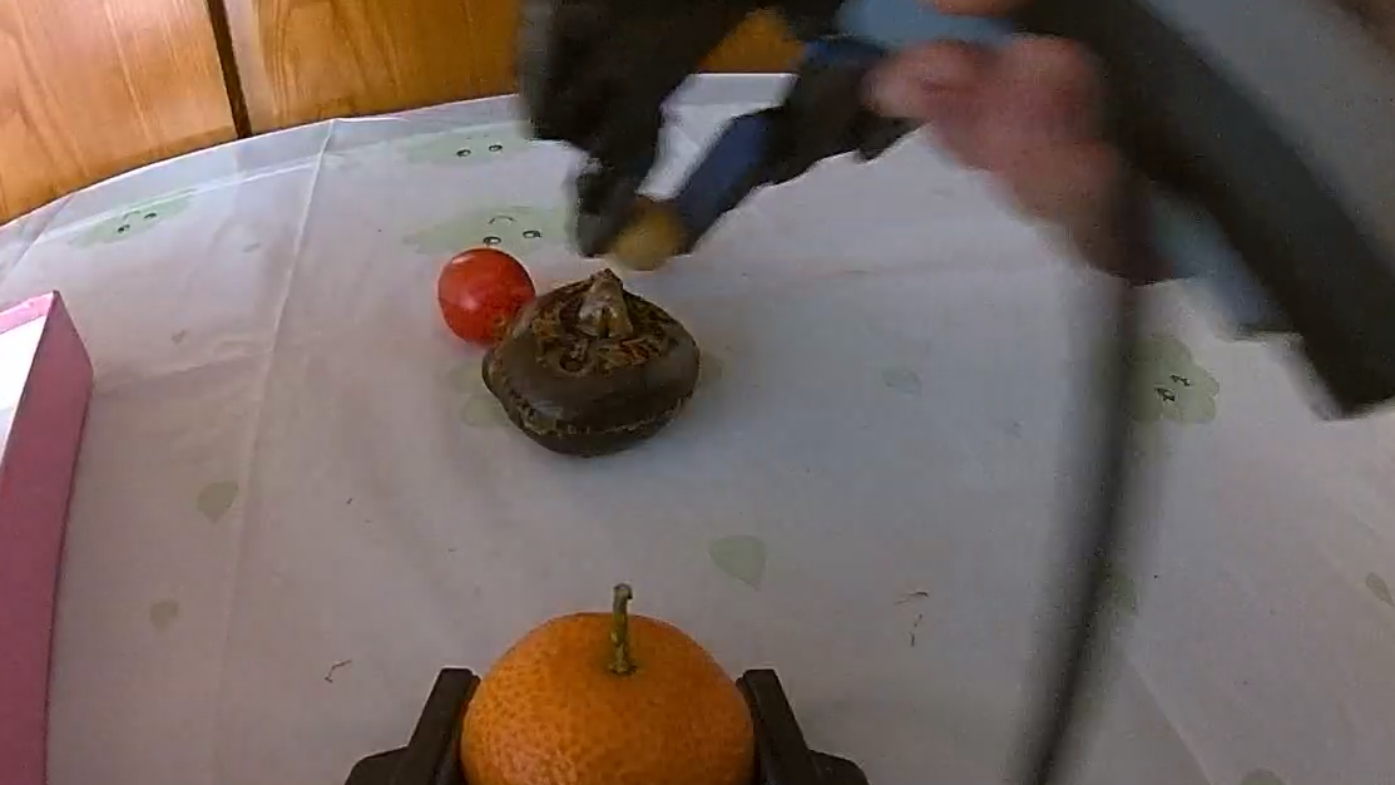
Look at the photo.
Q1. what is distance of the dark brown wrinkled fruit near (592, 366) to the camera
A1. Around 16.3 centimeters.

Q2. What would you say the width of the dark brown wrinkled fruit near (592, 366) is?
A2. Around 4.3 centimeters.

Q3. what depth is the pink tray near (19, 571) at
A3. Around 12.2 centimeters.

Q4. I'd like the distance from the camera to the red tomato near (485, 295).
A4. Around 19.6 centimeters.

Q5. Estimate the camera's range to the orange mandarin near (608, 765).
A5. Around 8.7 centimeters.

